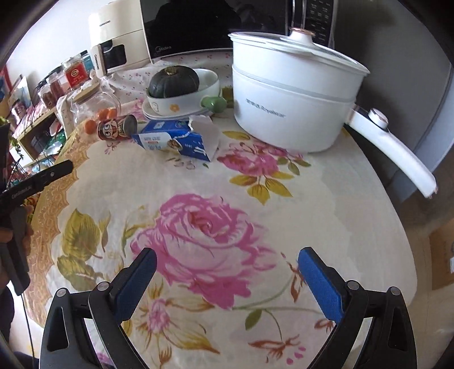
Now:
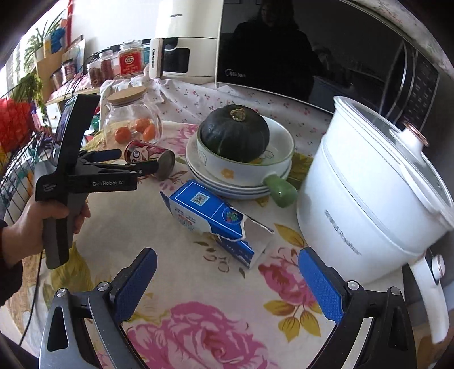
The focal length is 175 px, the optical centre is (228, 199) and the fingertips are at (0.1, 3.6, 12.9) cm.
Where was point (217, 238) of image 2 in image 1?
[178, 147]
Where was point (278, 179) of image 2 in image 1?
[210, 97]
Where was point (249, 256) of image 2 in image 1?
[201, 141]
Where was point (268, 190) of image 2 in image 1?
[208, 109]
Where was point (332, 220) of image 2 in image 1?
[252, 103]
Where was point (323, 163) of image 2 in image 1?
[235, 74]
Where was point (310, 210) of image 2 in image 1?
[240, 108]
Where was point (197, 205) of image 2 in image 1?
[158, 128]
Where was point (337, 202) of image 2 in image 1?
[250, 90]
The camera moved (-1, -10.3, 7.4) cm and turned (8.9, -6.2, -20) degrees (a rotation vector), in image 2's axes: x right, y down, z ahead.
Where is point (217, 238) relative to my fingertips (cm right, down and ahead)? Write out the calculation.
Same point in image 1: (178, 147)
Lens distortion: too large to triangulate
Depth ~ 19.9 cm
Right of the camera = (x - centre x) * depth / focal length = (217 - 228) * 19.9 / 175 = -1.3 cm
Down from the camera = (y - centre y) * depth / focal length = (238 - 199) * 19.9 / 175 = 4.4 cm
From the fingertips = (right, down, depth) - fingertips = (-1.3, 4.4, 19.9) - (0.1, 3.6, 12.9) = (-1.4, 0.8, 7.0) cm
Is that point where the fingertips would close? no
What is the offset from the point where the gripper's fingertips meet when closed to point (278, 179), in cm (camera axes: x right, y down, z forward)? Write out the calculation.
Same point in image 1: (210, 97)
Lens distortion: too large to triangulate
Depth ~ 21.1 cm
Right of the camera ~ 6.3 cm
Down from the camera ~ -2.6 cm
From the fingertips = (right, down, depth) - fingertips = (6.3, -2.6, 21.1) - (0.1, 3.6, 12.9) = (6.2, -6.2, 8.2) cm
Is that point where the fingertips would close? no
